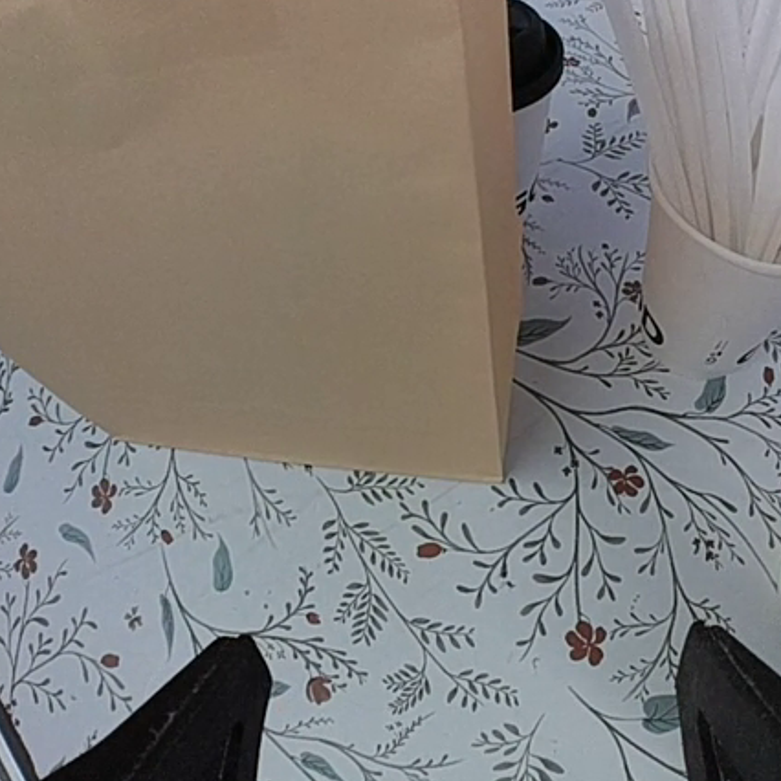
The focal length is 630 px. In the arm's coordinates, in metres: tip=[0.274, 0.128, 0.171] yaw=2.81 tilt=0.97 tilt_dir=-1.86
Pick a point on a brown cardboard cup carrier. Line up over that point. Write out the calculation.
Brown cardboard cup carrier: at (193, 156)
Spot straight below the gripper: (491, 676)
Error right in the image ≈ -0.053 m
Error up in the image ≈ 0.092 m
Image right, in the arm's axes = (cos(yaw), sin(yaw)) = (cos(2.81), sin(2.81)) = (-0.946, 0.326)
Image up, in the arm's axes = (-sin(yaw), cos(yaw)) = (-0.326, -0.946)
Move = error right × image right + error up × image up = -0.053 × (-0.946, 0.326) + 0.092 × (-0.326, -0.946) = (0.020, -0.104) m
Goal = tip + move = (0.274, 0.128) + (0.020, -0.104) = (0.294, 0.024) m
Distance to move = √(0.020² + (-0.104)²) = 0.106 m
Lined up already (within 0.02 m)? 0.106 ≥ 0.02, so no
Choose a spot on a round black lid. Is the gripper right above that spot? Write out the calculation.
Round black lid: at (536, 43)
Spot straight below the gripper: (491, 676)
Error right in the image ≈ 0.032 m
Error up in the image ≈ 0.242 m
Image right, in the arm's axes = (cos(yaw), sin(yaw)) = (cos(2.81), sin(2.81)) = (-0.946, 0.326)
Image up, in the arm's axes = (-sin(yaw), cos(yaw)) = (-0.326, -0.946)
Move = error right × image right + error up × image up = 0.032 × (-0.946, 0.326) + 0.242 × (-0.326, -0.946) = (-0.109, -0.218) m
Goal = tip + move = (0.274, 0.128) + (-0.109, -0.218) = (0.165, -0.090) m
Distance to move = √((-0.109)² + (-0.218)²) = 0.244 m
Lined up (within 0.02 m)? 0.244 ≥ 0.02, so no
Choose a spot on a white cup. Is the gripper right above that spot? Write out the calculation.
White cup: at (715, 303)
Spot straight below the gripper: (491, 676)
Error right in the image ≈ 0.093 m
Error up in the image ≈ 0.128 m
Image right, in the arm's axes = (cos(yaw), sin(yaw)) = (cos(2.81), sin(2.81)) = (-0.946, 0.326)
Image up, in the arm's axes = (-sin(yaw), cos(yaw)) = (-0.326, -0.946)
Move = error right × image right + error up × image up = 0.093 × (-0.946, 0.326) + 0.128 × (-0.326, -0.946) = (-0.130, -0.091) m
Goal = tip + move = (0.274, 0.128) + (-0.130, -0.091) = (0.144, 0.037) m
Distance to move = √((-0.130)² + (-0.091)²) = 0.159 m
Lined up (within 0.02 m)? 0.159 ≥ 0.02, so no
